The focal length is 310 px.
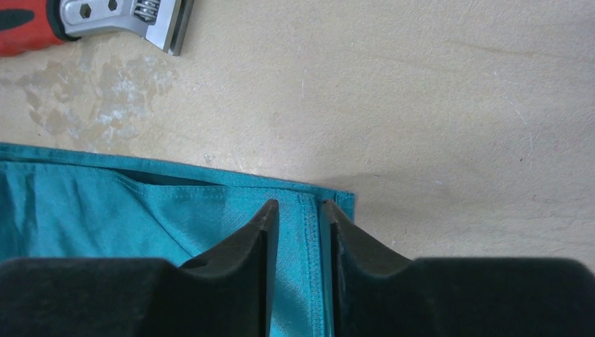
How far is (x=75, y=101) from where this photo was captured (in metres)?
0.208

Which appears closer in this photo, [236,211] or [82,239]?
[236,211]

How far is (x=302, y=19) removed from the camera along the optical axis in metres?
0.165

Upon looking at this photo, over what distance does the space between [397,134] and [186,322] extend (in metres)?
0.141

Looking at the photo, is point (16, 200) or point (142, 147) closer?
point (142, 147)

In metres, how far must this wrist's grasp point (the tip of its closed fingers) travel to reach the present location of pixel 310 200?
0.024

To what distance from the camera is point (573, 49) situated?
0.137 m

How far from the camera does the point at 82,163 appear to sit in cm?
21.1

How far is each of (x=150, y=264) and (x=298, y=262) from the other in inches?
6.02

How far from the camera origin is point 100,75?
0.658ft

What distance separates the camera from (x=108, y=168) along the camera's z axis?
0.680 feet

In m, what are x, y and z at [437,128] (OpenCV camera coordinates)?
(0.069, -0.023, 0.155)

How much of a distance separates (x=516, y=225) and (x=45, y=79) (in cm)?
30.9

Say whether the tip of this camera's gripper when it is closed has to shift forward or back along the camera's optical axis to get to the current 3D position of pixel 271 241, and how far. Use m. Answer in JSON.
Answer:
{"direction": "back", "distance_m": 0.041}

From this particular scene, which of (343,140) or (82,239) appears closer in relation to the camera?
(343,140)

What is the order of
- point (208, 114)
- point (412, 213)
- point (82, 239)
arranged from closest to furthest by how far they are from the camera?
point (412, 213) < point (208, 114) < point (82, 239)

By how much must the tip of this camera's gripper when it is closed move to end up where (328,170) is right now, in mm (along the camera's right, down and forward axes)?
(15, -17, 22)

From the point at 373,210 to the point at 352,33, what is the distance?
9.5 centimetres

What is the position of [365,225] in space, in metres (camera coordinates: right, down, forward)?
(0.035, 0.029, 0.171)

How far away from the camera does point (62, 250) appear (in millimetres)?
226

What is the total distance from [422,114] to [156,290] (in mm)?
151

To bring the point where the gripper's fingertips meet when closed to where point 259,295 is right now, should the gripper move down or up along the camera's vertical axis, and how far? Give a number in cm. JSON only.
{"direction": "down", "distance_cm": 1.9}

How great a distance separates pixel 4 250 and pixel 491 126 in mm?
352

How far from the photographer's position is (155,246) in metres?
0.205

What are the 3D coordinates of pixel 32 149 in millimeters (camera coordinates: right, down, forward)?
(-199, -18, 222)

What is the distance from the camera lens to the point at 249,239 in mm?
92

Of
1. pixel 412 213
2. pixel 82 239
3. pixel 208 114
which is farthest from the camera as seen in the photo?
pixel 82 239
